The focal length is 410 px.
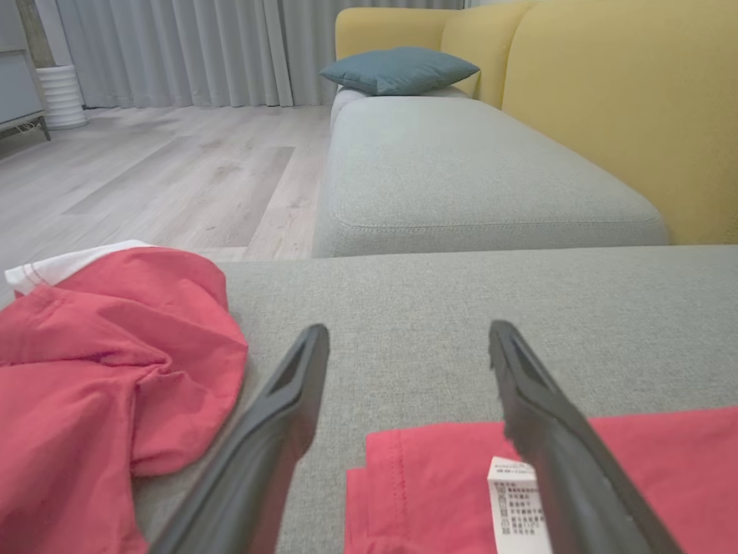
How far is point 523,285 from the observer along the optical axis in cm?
35.0

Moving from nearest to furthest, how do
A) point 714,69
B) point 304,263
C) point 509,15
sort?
point 304,263 < point 714,69 < point 509,15

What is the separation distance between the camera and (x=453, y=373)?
25.8 cm

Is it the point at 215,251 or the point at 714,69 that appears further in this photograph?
the point at 215,251

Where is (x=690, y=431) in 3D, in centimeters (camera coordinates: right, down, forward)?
(17.0, 8.1, 19.2)

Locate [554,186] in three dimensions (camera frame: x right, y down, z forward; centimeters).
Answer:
(30.2, -14.8, 64.6)

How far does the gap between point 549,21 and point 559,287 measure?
1.143 meters

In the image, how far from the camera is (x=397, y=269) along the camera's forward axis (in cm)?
39.9

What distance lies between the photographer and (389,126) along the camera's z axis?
1.026 m

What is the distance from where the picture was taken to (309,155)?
7.280 feet

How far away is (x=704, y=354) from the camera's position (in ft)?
0.838

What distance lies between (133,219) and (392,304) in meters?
1.444

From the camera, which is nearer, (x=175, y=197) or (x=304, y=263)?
(x=304, y=263)

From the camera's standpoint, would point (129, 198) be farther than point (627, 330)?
Yes

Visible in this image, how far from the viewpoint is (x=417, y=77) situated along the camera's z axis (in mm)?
1559

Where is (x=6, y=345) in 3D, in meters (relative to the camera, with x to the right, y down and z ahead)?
(-0.180, 0.034, 0.210)

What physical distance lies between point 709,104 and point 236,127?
274.4cm

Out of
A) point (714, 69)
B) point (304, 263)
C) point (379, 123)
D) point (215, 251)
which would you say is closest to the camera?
point (304, 263)

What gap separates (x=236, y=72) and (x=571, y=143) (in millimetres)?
3186

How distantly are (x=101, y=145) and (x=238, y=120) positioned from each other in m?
0.903

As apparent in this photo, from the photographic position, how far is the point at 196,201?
5.344 feet

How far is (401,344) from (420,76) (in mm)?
1519

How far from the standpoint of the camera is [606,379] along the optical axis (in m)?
0.243
